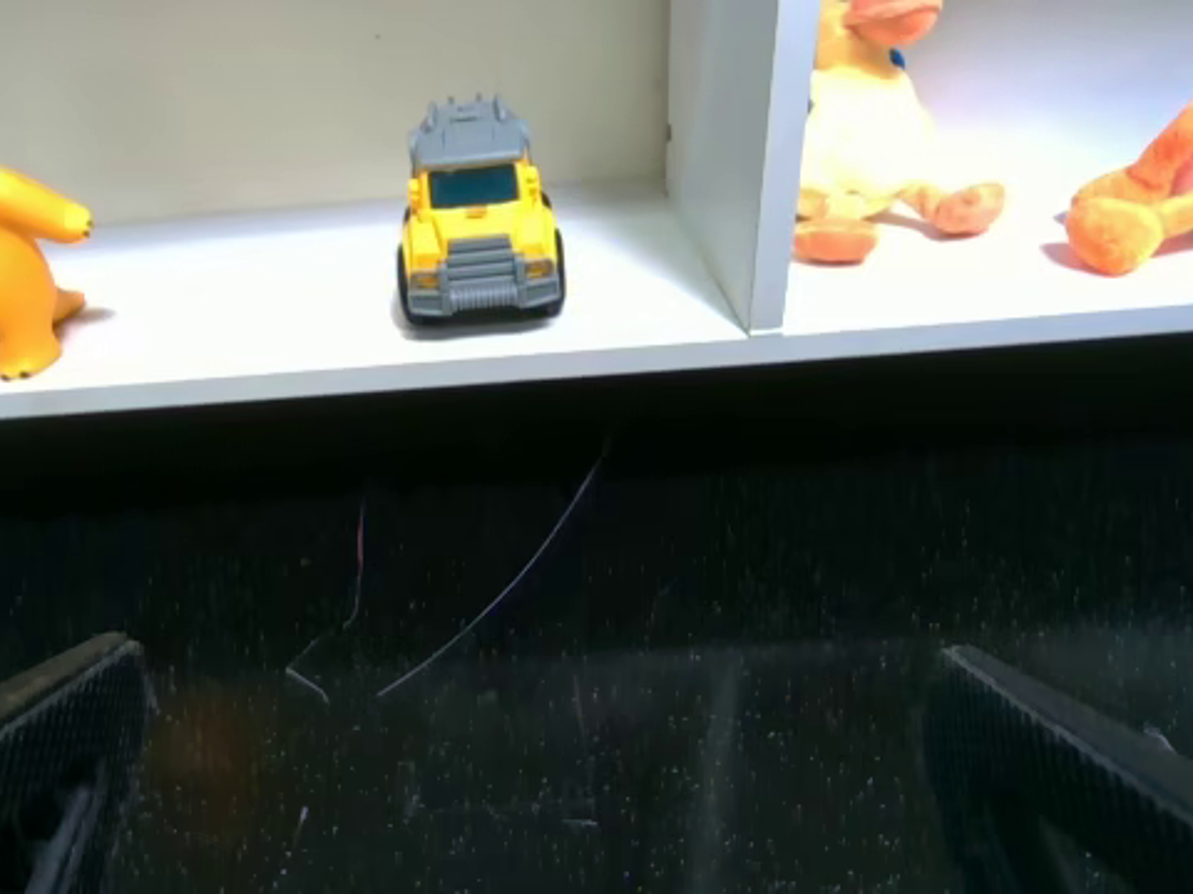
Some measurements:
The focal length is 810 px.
To grasp the yellow toy truck at (483,239), what opening width is needed, in centimetres? Maybe 5.0 centimeters.
